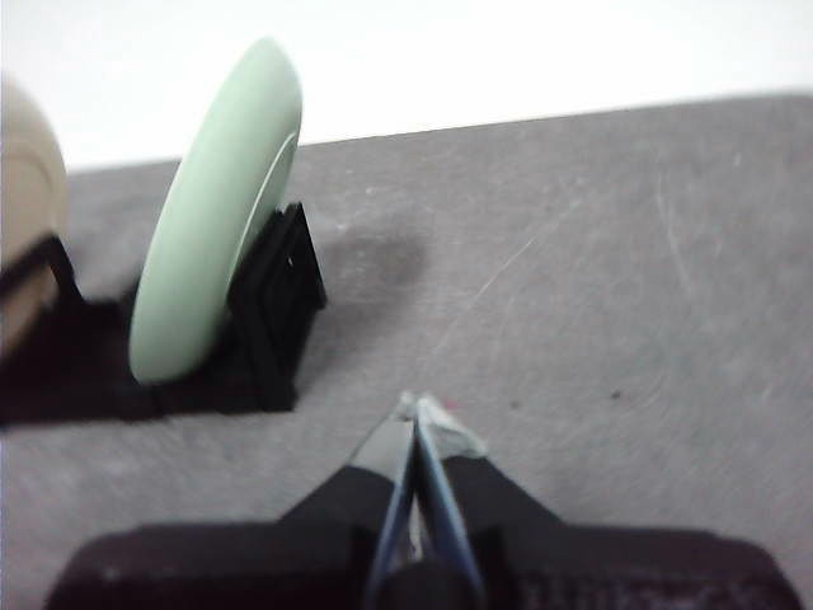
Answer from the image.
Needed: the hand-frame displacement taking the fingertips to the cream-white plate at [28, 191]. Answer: 9.5 inches left, 0.3 inches up, 9.7 inches forward.
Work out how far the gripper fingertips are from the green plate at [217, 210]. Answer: 6.2 inches.
